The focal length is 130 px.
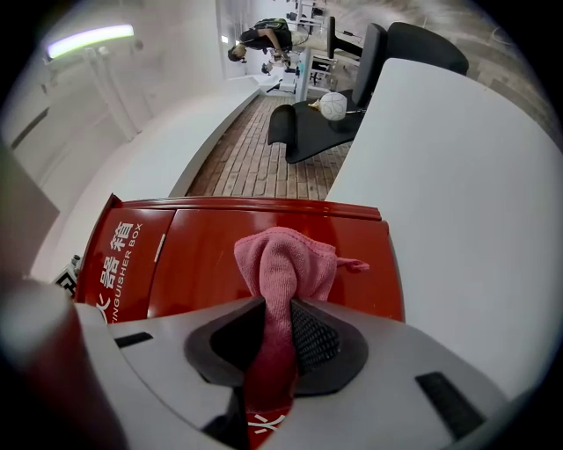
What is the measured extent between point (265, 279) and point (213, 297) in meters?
0.059

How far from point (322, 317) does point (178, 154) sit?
1073 millimetres

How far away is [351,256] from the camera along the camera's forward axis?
0.449ft

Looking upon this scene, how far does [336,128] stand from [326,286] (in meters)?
0.780

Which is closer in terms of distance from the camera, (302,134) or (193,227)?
(193,227)

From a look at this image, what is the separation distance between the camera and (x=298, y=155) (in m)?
0.680

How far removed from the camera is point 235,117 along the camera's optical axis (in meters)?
1.147

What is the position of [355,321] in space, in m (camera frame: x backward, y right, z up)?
(-0.061, 0.044, -0.050)

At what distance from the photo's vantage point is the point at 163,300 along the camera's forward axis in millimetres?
109

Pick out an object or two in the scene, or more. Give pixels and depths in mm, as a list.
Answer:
- pink cloth (286, 263): 106 mm

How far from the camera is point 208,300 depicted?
11.4 cm

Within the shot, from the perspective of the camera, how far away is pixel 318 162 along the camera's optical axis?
2.852 feet

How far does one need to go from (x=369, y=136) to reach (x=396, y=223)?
0.184 meters

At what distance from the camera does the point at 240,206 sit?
0.532 feet

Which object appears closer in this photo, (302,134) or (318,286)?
(318,286)

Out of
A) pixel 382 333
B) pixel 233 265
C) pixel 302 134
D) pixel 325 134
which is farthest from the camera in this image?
pixel 302 134

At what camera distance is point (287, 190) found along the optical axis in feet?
2.382

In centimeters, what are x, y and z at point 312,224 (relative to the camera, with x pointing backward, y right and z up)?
(-15.4, 4.1, 0.9)
